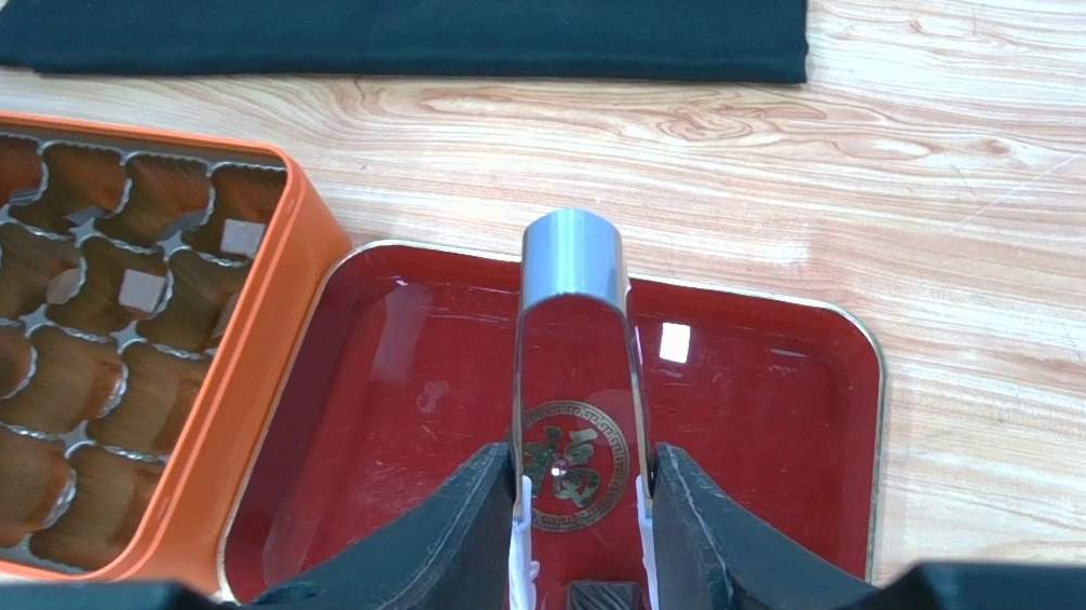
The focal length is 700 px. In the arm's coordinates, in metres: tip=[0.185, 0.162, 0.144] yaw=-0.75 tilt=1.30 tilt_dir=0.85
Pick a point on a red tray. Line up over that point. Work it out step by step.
Red tray: pixel (763, 395)
Going straight down, the gripper lands at: (610, 567)
Gap right in the picture ≈ 0.065 m
Gap up in the picture ≈ 0.068 m
Picture right, in the arm's axes = (cos(yaw), sin(yaw)) = (cos(-0.75), sin(-0.75)) = (0.732, -0.682)
Picture up, in the arm's axes = (-sin(yaw), cos(yaw)) = (0.682, 0.732)
Move = gap right × picture right + gap up × picture up = 0.065 × (0.732, -0.682) + 0.068 × (0.682, 0.732) = (0.094, 0.005) m
Goal = tip + move = (0.185, 0.162) + (0.094, 0.005) = (0.279, 0.167) m
Length of the move = √(0.094² + 0.005²) = 0.094 m
Lined up already (within 0.02 m)? 0.094 ≥ 0.02, so no
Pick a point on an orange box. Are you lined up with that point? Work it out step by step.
Orange box: pixel (106, 311)
Going straight down, the gripper lands at: (610, 567)
Gap right in the picture ≈ -0.211 m
Gap up in the picture ≈ 0.104 m
Picture right, in the arm's axes = (cos(yaw), sin(yaw)) = (cos(-0.75), sin(-0.75)) = (0.732, -0.682)
Picture up, in the arm's axes = (-sin(yaw), cos(yaw)) = (0.682, 0.732)
Move = gap right × picture right + gap up × picture up = -0.211 × (0.732, -0.682) + 0.104 × (0.682, 0.732) = (-0.084, 0.220) m
Goal = tip + move = (0.185, 0.162) + (-0.084, 0.220) = (0.101, 0.382) m
Length of the move = √((-0.084)² + 0.220²) = 0.235 m
Lined up (within 0.02 m)? 0.235 ≥ 0.02, so no
